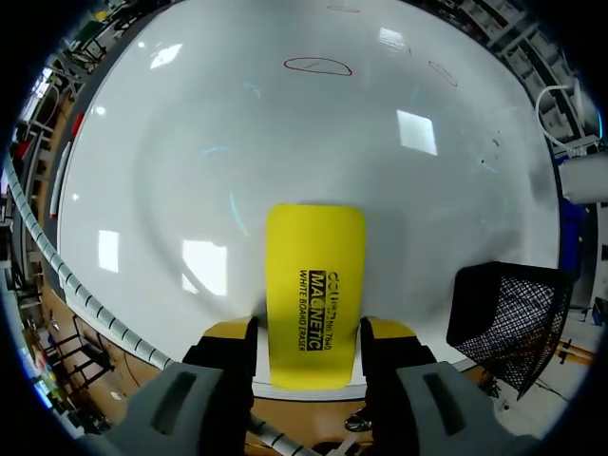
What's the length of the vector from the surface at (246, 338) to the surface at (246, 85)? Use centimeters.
Approx. 17.0 cm.
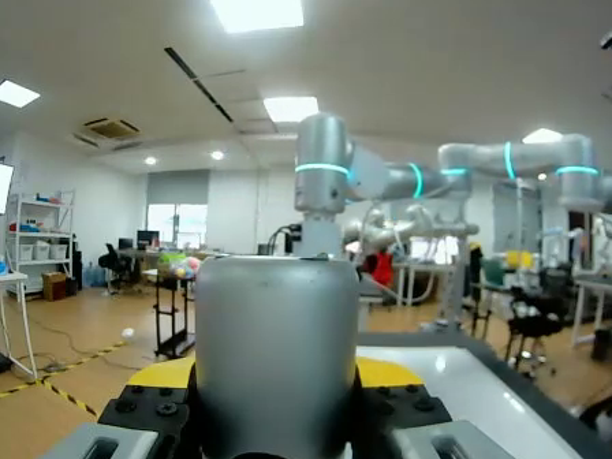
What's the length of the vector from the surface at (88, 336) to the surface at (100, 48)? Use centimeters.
Approx. 271.9 cm.
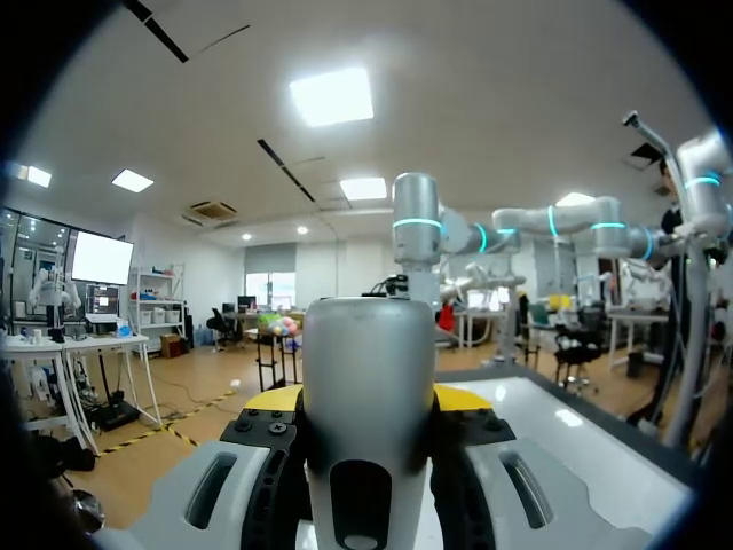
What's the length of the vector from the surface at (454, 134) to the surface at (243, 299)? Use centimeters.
Approx. 533.1 cm.
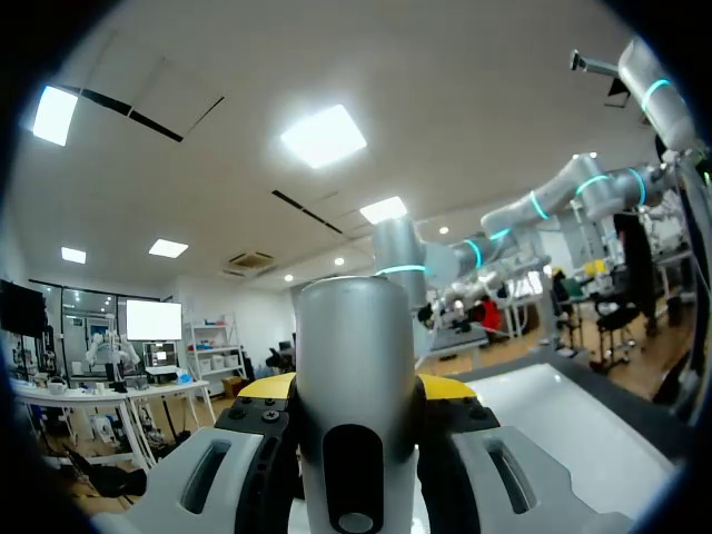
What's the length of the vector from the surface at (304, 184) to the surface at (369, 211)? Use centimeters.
Approx. 120.8 cm.
